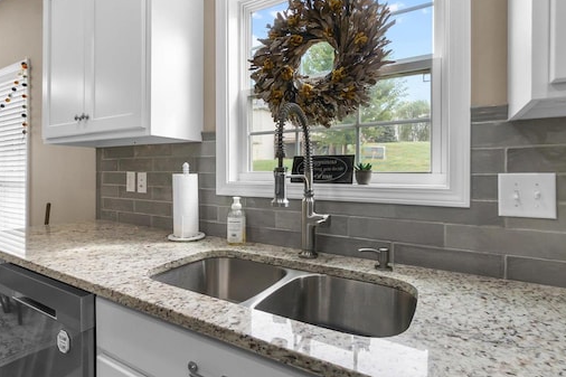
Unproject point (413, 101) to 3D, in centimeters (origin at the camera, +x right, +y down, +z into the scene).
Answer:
(51, -34, 134)

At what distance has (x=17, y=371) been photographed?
1250mm

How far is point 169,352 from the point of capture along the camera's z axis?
84 cm

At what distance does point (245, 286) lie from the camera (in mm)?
1343

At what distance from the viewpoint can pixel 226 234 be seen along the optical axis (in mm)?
1636

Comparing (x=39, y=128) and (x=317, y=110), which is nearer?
(x=317, y=110)

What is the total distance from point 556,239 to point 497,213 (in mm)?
156

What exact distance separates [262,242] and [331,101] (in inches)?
27.1

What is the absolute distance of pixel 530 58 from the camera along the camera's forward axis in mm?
753

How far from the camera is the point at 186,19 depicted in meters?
1.63

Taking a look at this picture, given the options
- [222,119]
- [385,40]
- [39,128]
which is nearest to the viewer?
[385,40]

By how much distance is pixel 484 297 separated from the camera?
36.2 inches

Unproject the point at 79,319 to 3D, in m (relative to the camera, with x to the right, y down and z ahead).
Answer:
(-0.60, 0.38, 1.00)

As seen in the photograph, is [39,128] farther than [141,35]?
Yes

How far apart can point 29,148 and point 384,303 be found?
306 centimetres

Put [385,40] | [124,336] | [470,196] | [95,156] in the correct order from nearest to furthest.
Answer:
[124,336] → [470,196] → [385,40] → [95,156]

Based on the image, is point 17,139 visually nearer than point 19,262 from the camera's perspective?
No

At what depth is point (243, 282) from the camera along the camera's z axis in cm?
135

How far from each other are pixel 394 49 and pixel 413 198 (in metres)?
0.60

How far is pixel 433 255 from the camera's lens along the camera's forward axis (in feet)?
3.83

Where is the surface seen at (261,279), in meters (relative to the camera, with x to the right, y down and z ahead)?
(-0.09, 0.35, 1.31)

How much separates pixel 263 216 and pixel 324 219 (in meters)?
0.38

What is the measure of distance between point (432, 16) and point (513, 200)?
0.75 meters
